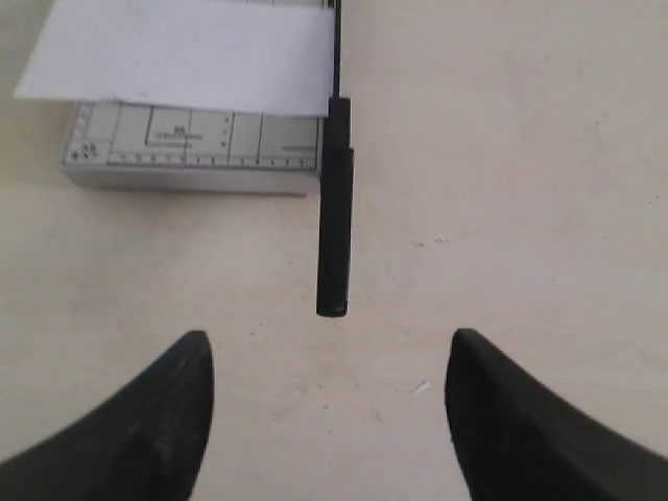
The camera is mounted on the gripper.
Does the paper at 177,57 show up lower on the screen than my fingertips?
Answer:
no
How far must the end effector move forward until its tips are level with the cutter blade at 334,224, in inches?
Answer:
6.8
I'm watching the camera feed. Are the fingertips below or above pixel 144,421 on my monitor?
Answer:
above
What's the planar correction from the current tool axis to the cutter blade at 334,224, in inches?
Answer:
0.1 to the right, then 1.1 down
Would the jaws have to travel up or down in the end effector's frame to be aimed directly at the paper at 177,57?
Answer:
up
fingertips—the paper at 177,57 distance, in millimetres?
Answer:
335
